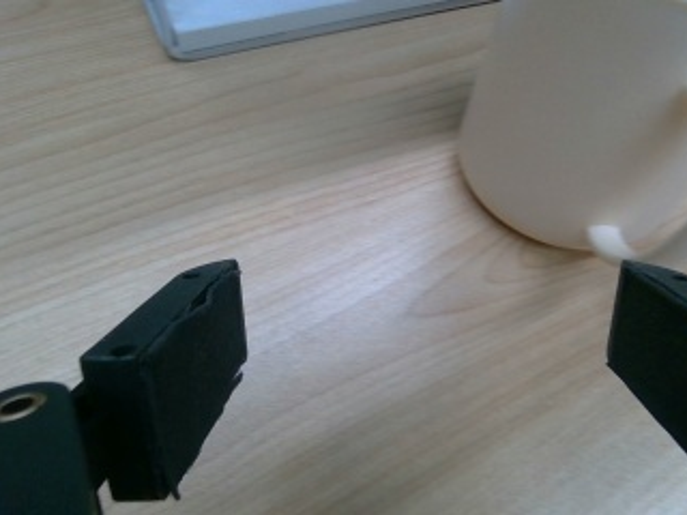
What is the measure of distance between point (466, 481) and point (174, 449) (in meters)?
0.087

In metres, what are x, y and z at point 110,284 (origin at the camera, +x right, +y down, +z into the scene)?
(-0.074, 0.009, 0.156)

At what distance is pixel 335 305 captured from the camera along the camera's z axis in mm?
153

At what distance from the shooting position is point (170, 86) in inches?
8.23

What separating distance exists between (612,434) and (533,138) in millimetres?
91

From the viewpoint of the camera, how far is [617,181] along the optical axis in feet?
0.422

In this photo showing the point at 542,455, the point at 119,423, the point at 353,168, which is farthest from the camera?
the point at 353,168

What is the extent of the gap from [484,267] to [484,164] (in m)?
0.036

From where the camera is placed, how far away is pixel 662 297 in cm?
7.2

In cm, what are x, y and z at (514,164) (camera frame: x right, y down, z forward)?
(5.5, -3.0, 14.7)

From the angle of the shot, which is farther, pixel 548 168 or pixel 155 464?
pixel 548 168

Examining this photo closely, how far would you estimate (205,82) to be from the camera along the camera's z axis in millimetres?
211

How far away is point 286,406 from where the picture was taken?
135 mm

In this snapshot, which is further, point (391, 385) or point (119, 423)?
point (391, 385)

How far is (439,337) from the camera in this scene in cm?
14.7

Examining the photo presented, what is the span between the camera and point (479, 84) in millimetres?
155

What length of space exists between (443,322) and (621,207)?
0.066m

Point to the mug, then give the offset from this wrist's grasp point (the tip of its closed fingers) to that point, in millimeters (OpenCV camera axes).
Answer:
(591, 119), offset (47, -45, 6)
